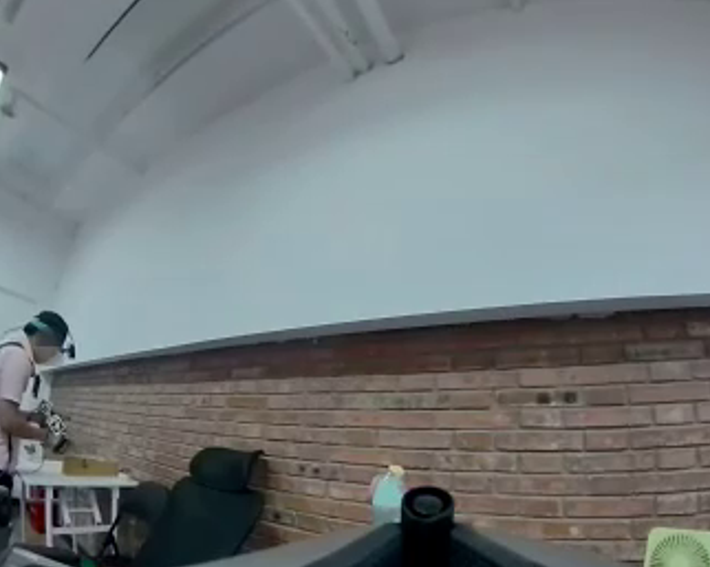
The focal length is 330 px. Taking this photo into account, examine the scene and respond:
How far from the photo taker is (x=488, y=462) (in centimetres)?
75.1

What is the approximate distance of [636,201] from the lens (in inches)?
28.58

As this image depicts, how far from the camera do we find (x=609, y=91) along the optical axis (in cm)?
93.1

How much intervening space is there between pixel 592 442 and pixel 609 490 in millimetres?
137

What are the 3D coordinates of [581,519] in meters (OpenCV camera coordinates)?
(0.545, 0.570, 0.559)

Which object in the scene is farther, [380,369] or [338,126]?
[338,126]

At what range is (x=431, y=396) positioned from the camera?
92.3 cm

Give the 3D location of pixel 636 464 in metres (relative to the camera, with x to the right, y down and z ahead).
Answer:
(0.686, 0.421, 0.549)

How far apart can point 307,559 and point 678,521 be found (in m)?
0.98

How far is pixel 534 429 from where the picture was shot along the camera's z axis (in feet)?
2.39

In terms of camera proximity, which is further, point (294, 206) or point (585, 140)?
point (294, 206)

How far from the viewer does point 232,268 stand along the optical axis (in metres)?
1.48

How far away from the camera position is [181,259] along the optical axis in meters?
1.78

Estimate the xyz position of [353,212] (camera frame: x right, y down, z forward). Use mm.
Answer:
(-7, -250, 1224)

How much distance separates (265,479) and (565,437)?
1043mm

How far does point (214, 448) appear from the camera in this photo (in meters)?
1.16

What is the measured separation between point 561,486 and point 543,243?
0.65 metres

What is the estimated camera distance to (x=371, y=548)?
7.6 cm

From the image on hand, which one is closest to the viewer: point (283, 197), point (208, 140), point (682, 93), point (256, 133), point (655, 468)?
point (655, 468)

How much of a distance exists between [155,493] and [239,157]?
175.8 centimetres

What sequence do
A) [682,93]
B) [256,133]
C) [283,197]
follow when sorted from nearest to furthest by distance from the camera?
[682,93] → [283,197] → [256,133]

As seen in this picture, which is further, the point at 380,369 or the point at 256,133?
the point at 256,133

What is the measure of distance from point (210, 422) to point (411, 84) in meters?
1.70
